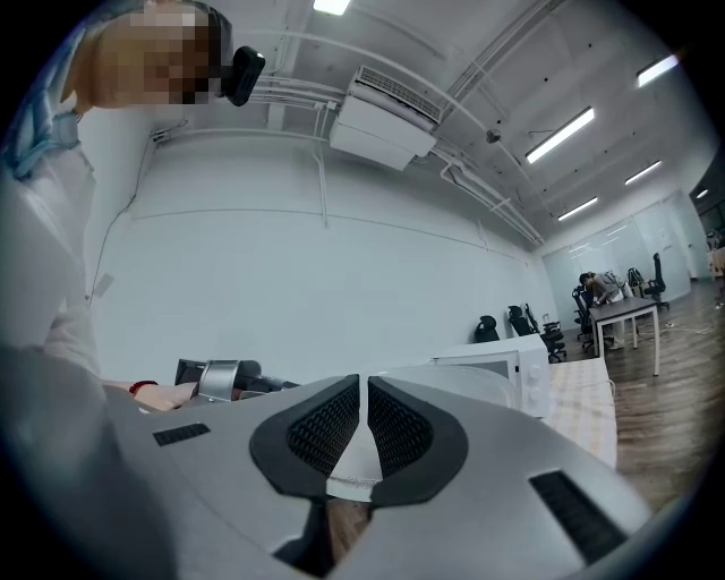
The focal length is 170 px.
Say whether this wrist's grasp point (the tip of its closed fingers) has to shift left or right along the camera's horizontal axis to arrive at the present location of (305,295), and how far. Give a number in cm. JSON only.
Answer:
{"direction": "left", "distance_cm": 38.4}

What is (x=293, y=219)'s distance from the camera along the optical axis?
1205mm

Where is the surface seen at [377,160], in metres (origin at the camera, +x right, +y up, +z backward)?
(0.140, 1.436, -1.544)

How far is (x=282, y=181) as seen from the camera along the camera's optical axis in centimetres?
124.6

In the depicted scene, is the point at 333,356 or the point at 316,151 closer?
the point at 333,356

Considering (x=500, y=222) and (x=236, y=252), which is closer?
(x=236, y=252)

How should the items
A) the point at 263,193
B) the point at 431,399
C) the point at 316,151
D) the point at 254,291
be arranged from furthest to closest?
the point at 316,151 > the point at 263,193 > the point at 254,291 > the point at 431,399

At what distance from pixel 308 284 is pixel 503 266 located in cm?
318.8

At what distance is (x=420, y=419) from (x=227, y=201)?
164.2 centimetres

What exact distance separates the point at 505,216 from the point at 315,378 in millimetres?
3867

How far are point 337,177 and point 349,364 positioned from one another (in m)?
1.702

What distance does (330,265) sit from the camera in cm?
122.6

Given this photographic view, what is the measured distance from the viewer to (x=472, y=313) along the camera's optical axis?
178.4 cm

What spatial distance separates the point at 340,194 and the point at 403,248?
0.789m

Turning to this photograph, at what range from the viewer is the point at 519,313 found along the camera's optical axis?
6.247ft

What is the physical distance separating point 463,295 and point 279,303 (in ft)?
6.015

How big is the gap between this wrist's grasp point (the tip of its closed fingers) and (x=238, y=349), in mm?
1079

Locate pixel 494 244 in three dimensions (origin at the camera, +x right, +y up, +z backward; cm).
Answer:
(233.9, 92.6, -259.5)

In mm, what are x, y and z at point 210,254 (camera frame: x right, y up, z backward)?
(-1026, 274, -898)

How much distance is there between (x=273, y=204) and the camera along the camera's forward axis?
3.823 ft

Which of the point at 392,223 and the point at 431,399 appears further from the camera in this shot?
the point at 392,223

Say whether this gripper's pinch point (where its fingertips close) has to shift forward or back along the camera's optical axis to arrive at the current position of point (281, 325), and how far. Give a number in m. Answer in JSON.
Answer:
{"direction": "forward", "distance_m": 0.884}

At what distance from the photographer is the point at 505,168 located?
2303mm

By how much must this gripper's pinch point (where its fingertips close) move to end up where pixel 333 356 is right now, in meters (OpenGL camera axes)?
(-0.194, -0.342, -0.963)

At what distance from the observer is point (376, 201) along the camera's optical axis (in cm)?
161.6

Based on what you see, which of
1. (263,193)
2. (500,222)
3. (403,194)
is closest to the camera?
(263,193)

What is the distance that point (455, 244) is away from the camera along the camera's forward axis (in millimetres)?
2006
